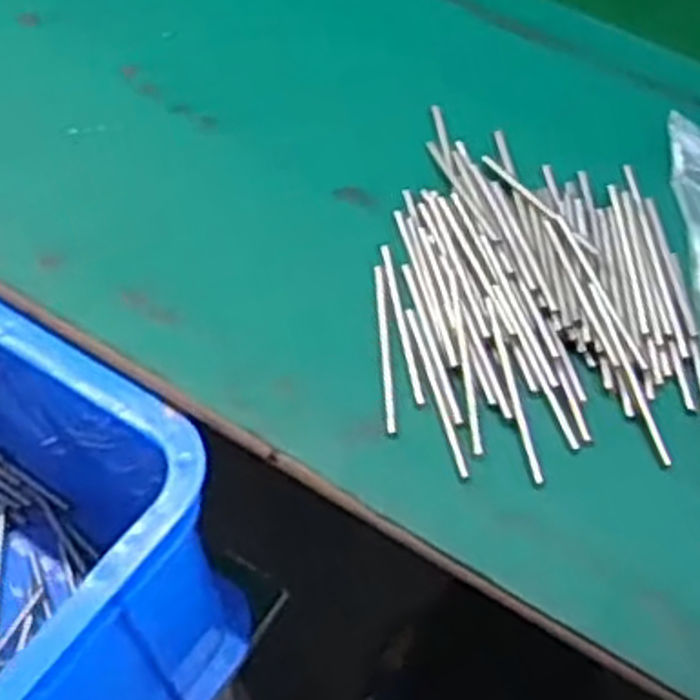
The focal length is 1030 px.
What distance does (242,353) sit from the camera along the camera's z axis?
1.964ft

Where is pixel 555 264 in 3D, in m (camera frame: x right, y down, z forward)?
(0.118, -0.049, 0.586)

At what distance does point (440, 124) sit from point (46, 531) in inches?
16.30

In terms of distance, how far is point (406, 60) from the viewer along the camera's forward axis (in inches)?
27.61

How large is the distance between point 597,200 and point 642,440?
161mm

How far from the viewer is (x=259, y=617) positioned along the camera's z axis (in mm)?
795

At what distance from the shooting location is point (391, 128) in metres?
0.68

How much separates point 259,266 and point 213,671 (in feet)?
0.96

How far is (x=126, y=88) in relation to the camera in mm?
709

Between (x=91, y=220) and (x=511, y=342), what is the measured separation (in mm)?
266

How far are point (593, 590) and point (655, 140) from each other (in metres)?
0.29

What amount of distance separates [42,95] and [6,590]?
0.34 meters

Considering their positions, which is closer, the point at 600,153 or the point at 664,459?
the point at 664,459

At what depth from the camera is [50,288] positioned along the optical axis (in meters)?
0.62

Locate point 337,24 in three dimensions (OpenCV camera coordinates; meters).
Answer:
(-0.010, -0.232, 0.724)

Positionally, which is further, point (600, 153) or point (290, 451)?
point (600, 153)

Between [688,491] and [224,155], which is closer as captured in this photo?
[688,491]

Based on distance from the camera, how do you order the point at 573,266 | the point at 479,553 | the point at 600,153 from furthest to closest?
the point at 600,153 > the point at 573,266 > the point at 479,553

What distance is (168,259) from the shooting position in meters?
0.64

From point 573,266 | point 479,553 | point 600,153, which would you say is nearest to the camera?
point 479,553

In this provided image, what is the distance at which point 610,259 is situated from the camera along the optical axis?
592 mm

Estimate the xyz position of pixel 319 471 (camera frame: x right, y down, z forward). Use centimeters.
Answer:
(-1.3, 5.9, 55.0)

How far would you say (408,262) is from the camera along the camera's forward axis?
611 millimetres
